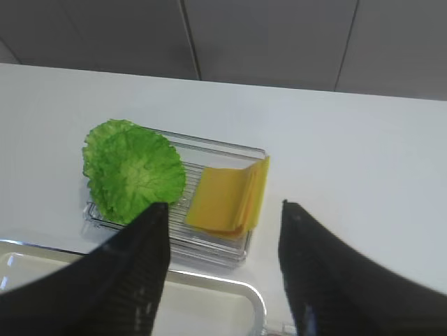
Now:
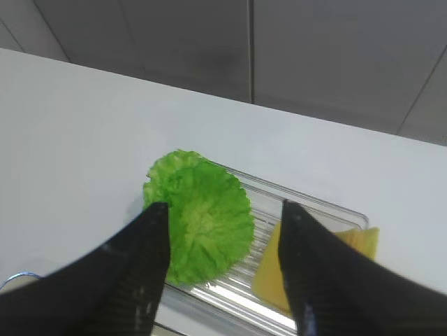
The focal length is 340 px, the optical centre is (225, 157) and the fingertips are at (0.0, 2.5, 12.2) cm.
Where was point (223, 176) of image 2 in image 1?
[153, 137]
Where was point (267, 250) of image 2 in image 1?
[196, 192]
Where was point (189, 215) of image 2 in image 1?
[127, 170]
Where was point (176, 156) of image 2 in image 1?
[110, 125]
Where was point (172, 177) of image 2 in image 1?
[107, 141]
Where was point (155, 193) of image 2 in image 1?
[93, 155]
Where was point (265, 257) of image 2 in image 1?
[194, 197]
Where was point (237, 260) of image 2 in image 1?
[172, 202]
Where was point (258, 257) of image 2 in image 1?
[189, 199]
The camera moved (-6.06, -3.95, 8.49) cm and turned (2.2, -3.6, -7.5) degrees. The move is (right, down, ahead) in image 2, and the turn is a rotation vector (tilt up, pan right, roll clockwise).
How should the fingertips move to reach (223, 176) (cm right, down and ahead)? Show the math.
In image 1: (153, 137)
Lens distortion: small
Corrected for the turn = (153, 137) rotated by (-2.2, 3.6, 7.5) degrees = (177, 142)
Parallax in x = 177 − 223 = -46 px
Pixels from centre = 177 − 225 = -48 px
Depth = (focal length × move right − pixels from centre × move ahead) ÷ parallax = (340 × (-6.06) − (-48) × 8.49) ÷ (-46) = (-2060.4 − (-407.52)) ÷ (-46) = -1652.88 ÷ (-46) = 35.9 cm
Right of the camera = (x − centre x) × depth ÷ focal length = (223 − 225) × 35.9 ÷ 340 = -0.2 cm
Down from the camera = (y − centre y) × depth ÷ focal length = (176 − 157) × 35.9 ÷ 340 = 2.0 cm
Offset = (right, down, depth) − fingertips = (-0.2, 2.0, 35.9) − (0.0, 2.5, 12.2) = (-0.2, -0.5, 23.7) cm
Would closing now pinch that exact spot? no
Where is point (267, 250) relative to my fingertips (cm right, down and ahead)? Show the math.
In image 1: (196, 192)
Lens distortion: small
Corrected for the turn = (196, 192) rotated by (-2.2, 3.6, 7.5) degrees = (212, 202)
Parallax in x = 212 − 267 = -55 px
Pixels from centre = 212 − 225 = -13 px
Depth = (focal length × move right − pixels from centre × move ahead) ÷ parallax = (340 × (-6.06) − (-13) × 8.49) ÷ (-55) = (-2060.4 − (-110.37)) ÷ (-55) = -1950.03 ÷ (-55) = 35.5 cm
Right of the camera = (x − centre x) × depth ÷ focal length = (267 − 225) × 35.5 ÷ 340 = 4.4 cm
Down from the camera = (y − centre y) × depth ÷ focal length = (250 − 157) × 35.5 ÷ 340 = 9.7 cm
Offset = (right, down, depth) − fingertips = (4.4, 9.7, 35.5) − (0.0, 2.5, 12.2) = (4.4, 7.2, 23.3) cm
Would closing now pinch that exact spot? no
